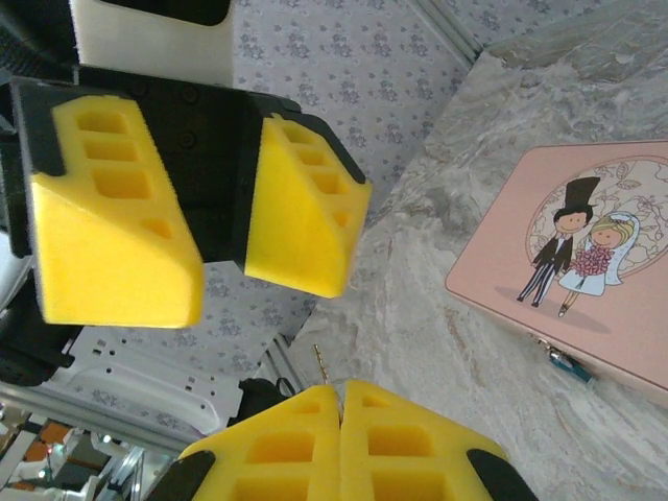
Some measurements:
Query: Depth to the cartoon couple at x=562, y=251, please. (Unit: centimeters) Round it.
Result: around 33 cm
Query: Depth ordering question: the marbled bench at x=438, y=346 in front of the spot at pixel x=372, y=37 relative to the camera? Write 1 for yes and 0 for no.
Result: 1
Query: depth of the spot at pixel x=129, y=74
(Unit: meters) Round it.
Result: around 0.12 m
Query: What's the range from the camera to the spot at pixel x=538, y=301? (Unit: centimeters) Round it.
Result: around 32 cm
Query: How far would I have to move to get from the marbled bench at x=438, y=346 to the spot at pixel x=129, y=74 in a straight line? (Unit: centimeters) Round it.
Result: around 45 cm
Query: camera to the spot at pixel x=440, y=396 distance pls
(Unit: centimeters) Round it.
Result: around 45 cm
